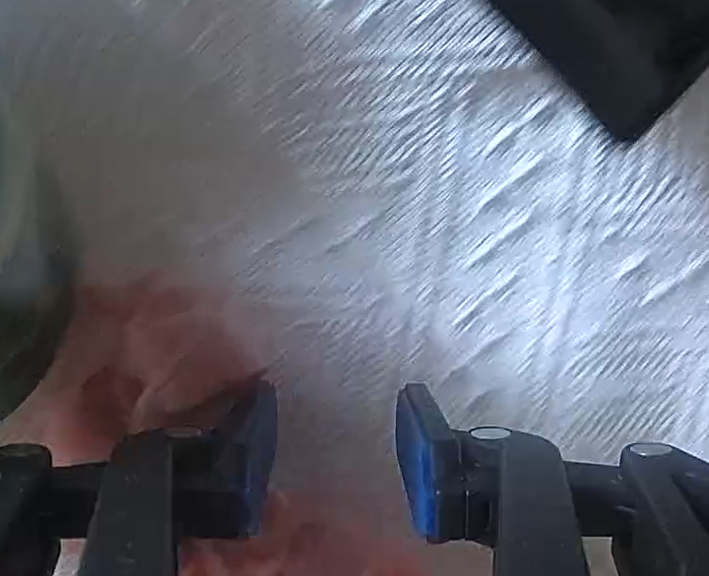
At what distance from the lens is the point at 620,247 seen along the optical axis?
0.584 ft

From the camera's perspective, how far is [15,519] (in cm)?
7.2

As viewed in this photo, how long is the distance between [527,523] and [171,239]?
116mm

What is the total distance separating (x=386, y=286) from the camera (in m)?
0.18

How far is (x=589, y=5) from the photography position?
11.2 cm

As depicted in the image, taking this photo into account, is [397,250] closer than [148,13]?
No

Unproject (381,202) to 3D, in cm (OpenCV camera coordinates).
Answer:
(0.7, -2.1, 18.2)

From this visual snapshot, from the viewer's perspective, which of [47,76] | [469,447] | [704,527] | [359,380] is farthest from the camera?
[359,380]

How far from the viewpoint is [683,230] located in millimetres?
172

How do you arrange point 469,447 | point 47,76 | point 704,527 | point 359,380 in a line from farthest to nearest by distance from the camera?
point 359,380 → point 47,76 → point 469,447 → point 704,527

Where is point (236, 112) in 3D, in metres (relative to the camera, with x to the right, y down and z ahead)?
(-0.029, -0.043, 0.175)

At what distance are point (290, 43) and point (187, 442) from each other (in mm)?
110

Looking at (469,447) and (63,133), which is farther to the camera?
(63,133)

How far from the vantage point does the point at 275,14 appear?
168 mm

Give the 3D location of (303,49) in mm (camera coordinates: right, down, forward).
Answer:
(-12, -58, 172)

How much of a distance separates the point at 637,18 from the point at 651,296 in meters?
0.09

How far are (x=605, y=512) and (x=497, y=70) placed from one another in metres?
0.12

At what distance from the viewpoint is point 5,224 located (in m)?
0.10

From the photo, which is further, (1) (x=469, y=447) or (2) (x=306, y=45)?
(2) (x=306, y=45)

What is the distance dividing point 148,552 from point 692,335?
0.513 ft

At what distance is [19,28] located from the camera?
0.491ft

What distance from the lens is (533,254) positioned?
0.18 meters

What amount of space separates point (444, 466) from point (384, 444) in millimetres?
79
